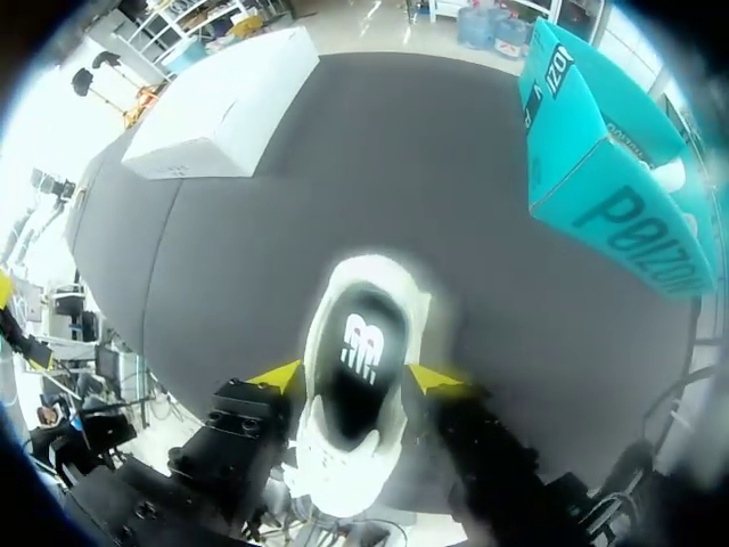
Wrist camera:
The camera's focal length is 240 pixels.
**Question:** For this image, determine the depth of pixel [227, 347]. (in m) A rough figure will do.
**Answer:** Maybe 0.27 m.

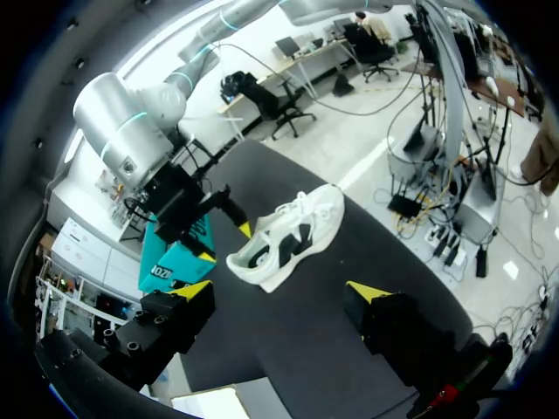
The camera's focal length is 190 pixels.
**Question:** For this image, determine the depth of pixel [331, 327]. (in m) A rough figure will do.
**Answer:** Maybe 0.29 m.

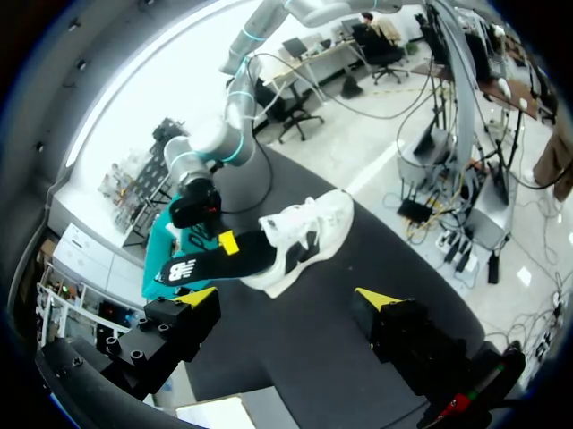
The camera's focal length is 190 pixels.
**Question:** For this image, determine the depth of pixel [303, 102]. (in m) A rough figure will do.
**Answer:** Maybe 2.02 m.

